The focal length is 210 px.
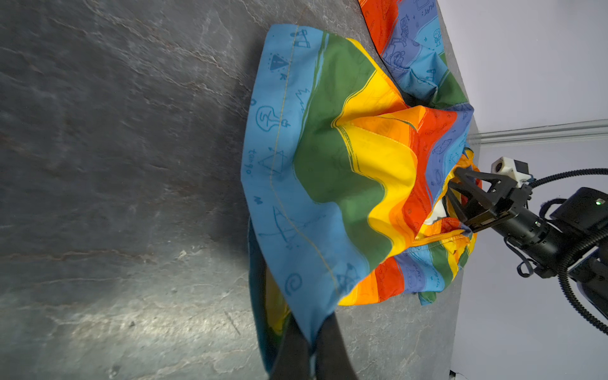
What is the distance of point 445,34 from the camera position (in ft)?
1.565

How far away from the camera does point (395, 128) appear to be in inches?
7.59

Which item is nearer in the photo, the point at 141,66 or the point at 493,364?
the point at 141,66

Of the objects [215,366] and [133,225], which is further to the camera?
[215,366]

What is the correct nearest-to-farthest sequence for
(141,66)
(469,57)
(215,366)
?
1. (141,66)
2. (215,366)
3. (469,57)

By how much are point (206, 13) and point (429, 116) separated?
0.246 m

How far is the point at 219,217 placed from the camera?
0.511 feet

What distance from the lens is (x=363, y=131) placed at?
172 mm

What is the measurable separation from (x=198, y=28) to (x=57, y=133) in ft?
0.318

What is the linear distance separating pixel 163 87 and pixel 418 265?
0.346 meters

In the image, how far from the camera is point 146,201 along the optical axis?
0.127 metres

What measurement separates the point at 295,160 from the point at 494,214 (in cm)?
37.1

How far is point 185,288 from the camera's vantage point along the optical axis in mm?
142

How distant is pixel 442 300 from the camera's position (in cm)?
52.8

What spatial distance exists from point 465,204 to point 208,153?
44.4 centimetres

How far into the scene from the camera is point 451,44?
526 millimetres

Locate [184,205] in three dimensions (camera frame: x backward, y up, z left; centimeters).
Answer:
(-14.0, -1.1, 8.1)

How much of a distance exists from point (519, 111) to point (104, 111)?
94.1 centimetres

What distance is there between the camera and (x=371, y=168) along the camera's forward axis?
16.6cm

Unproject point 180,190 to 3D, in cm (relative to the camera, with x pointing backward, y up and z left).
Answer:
(-13.8, -0.2, 8.2)

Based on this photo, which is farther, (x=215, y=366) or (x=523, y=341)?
(x=523, y=341)

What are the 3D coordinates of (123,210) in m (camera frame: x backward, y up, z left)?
(-0.120, -0.012, 0.103)

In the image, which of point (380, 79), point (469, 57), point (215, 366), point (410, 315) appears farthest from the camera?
point (469, 57)
